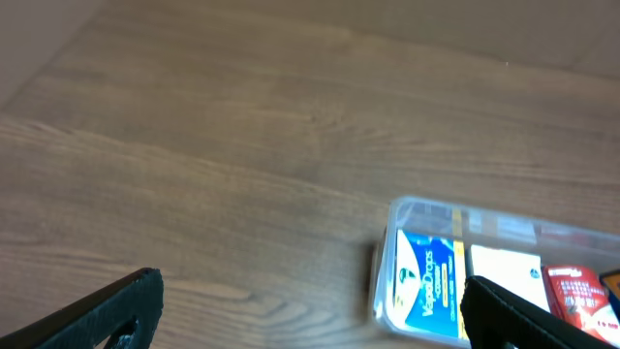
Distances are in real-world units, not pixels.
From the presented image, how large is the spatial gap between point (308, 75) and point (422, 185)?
0.907 feet

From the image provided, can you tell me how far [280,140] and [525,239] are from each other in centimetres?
34.3

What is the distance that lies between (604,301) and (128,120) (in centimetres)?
65.4

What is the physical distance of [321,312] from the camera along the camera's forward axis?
0.359 meters

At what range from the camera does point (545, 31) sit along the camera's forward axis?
56.3 centimetres

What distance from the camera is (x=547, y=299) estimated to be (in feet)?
1.144

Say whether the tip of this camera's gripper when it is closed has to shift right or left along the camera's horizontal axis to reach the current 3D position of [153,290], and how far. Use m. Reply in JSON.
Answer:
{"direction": "left", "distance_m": 0.045}

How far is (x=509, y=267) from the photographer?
35.9cm

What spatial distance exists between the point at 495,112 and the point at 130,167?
0.592m

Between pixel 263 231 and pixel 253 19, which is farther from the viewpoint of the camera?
pixel 253 19

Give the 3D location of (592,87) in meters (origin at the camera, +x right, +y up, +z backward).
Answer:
(0.534, 0.167, -0.591)

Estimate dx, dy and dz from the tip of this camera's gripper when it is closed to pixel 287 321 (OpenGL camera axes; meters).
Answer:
(-0.026, -0.130, -0.257)

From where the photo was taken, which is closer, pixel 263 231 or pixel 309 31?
pixel 263 231

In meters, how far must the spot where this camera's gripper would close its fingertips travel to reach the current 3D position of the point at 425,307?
0.285

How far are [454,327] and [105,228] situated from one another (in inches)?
16.68

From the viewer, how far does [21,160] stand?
0.437 metres

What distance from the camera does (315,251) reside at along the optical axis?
0.396 meters

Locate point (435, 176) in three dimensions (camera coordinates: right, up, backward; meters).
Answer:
(0.184, -0.002, -0.465)

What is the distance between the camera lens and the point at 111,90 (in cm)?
51.5

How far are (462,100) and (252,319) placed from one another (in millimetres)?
488

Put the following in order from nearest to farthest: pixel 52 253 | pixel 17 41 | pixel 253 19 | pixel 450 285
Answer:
pixel 450 285 < pixel 52 253 < pixel 17 41 < pixel 253 19

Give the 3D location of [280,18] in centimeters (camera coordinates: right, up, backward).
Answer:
(-6.3, 32.0, -64.2)

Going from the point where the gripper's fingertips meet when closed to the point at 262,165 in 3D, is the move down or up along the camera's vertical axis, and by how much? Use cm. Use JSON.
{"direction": "up", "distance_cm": 4.8}

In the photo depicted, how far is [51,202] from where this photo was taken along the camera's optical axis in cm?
40.7

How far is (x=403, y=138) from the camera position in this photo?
500 millimetres

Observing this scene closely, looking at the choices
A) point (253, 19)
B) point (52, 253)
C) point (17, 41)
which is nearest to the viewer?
point (52, 253)

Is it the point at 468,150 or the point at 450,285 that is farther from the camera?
the point at 468,150
